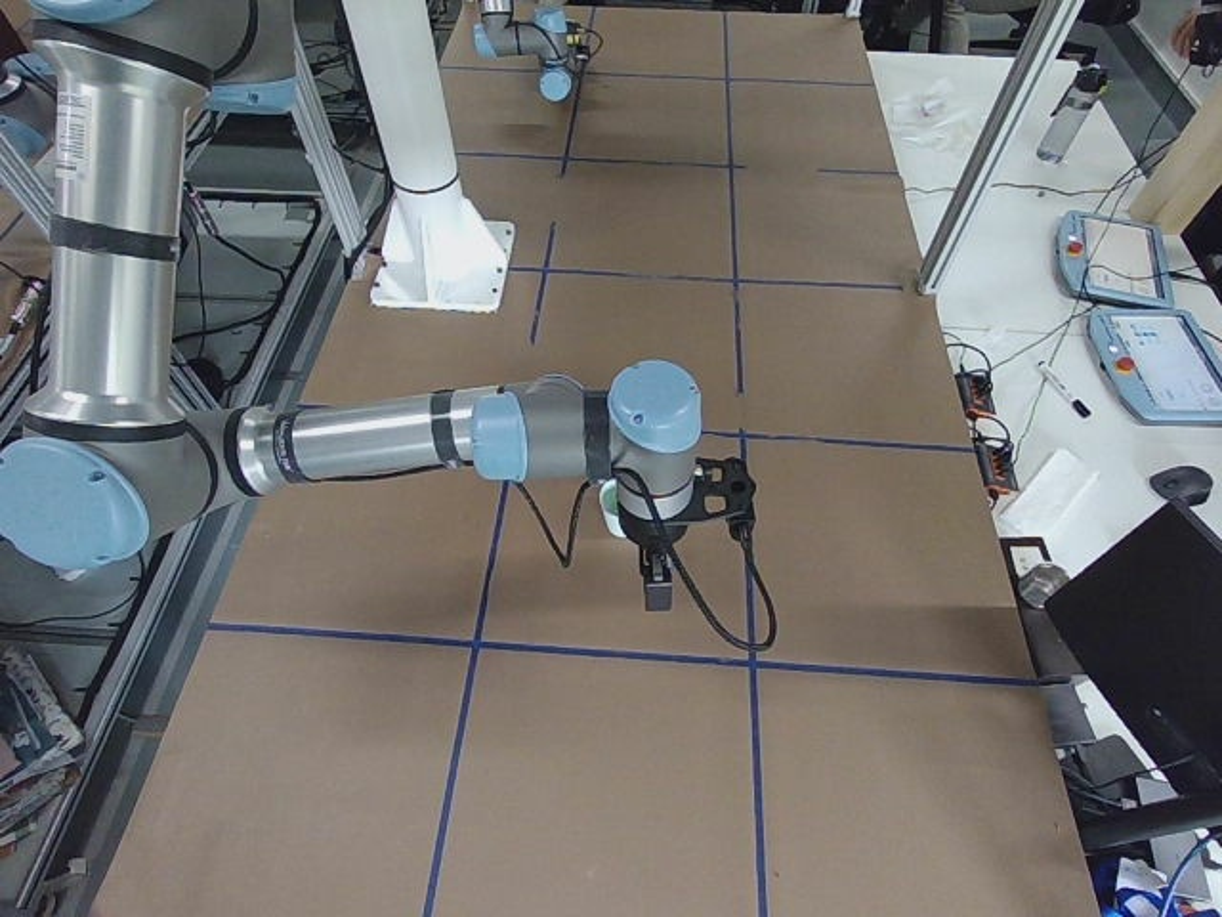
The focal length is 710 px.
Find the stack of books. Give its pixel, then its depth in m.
(41, 744), 1.518 m
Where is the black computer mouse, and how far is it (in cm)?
(1184, 482), 127.2 cm
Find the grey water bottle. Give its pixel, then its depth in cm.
(1064, 127), 180.0 cm
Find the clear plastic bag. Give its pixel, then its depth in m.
(930, 119), 1.948 m
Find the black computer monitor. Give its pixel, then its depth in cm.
(1150, 612), 81.6 cm
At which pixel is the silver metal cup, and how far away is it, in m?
(1037, 583), 1.083 m
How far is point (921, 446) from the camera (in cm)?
122.3
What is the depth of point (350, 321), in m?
1.392
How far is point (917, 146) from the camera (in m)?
1.925
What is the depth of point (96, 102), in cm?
52.6
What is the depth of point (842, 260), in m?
1.504
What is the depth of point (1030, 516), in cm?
123.9
